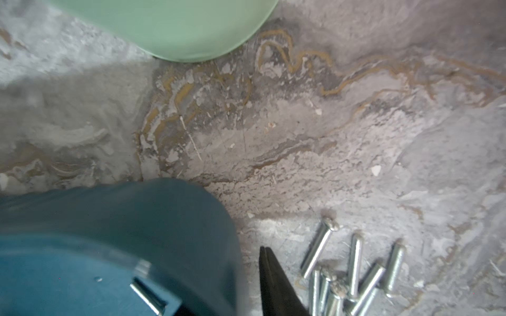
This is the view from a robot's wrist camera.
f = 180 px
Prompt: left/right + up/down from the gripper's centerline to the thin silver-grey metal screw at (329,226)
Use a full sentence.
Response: Aligning the claw with the thin silver-grey metal screw at (329,226) in the gripper's frame takes 0.05 meters right and 0.00 meters up.

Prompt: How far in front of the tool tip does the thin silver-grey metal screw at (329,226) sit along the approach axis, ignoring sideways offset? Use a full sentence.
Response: In the pointing direction, the distance still to close between the jaws and the thin silver-grey metal screw at (329,226) is 0.02 meters.

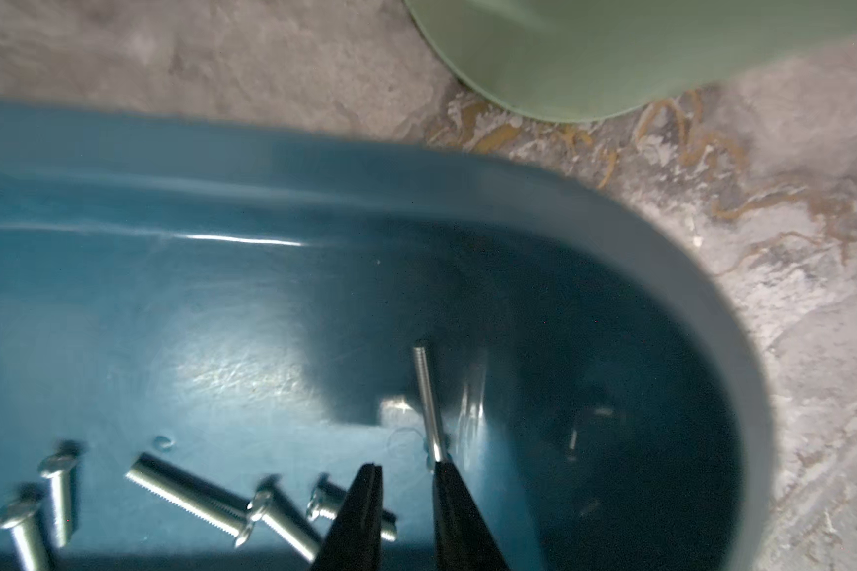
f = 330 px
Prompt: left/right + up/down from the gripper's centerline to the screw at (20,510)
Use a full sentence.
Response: Aligning the claw with the screw at (20,510) in the gripper's frame takes 0.13 meters left and 0.02 meters down.

